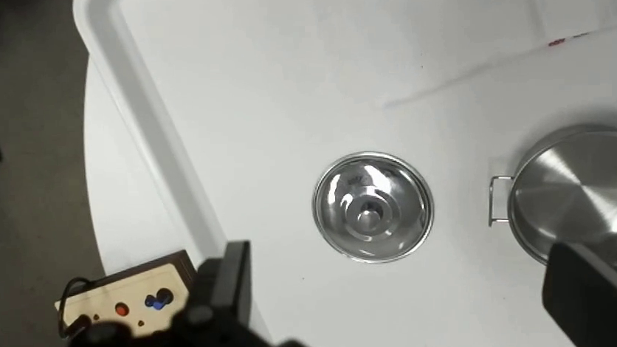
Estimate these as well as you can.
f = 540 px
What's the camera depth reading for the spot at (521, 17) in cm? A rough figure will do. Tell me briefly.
Looks like 34 cm.
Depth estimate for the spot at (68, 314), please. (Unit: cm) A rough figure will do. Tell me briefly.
51 cm, roughly.
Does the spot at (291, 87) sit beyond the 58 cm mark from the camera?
No
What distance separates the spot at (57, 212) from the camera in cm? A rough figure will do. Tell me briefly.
Estimated at 141 cm.
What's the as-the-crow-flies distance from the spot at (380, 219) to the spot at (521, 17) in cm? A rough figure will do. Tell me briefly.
~17 cm
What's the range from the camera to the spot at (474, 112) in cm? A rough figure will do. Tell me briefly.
Depth: 38 cm.
